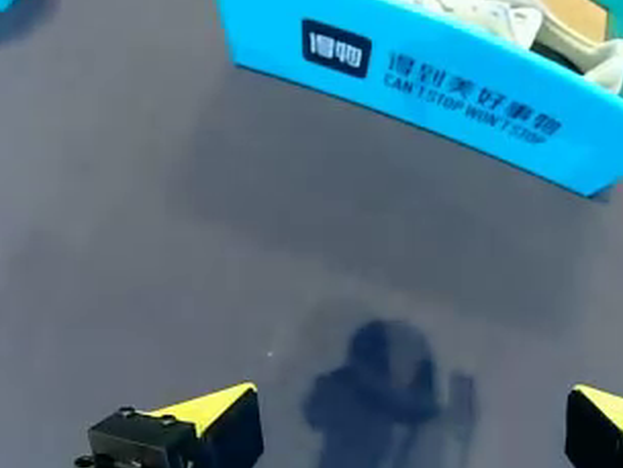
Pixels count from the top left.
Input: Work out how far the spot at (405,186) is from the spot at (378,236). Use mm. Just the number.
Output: 49
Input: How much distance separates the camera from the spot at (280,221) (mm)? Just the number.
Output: 354
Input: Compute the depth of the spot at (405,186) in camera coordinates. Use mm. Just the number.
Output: 357
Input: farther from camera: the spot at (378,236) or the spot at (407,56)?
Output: spot at (378,236)
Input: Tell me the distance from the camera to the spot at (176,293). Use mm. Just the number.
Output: 345
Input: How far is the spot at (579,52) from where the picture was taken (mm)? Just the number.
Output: 293
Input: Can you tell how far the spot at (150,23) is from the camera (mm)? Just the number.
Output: 408
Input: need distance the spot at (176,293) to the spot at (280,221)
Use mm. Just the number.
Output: 106
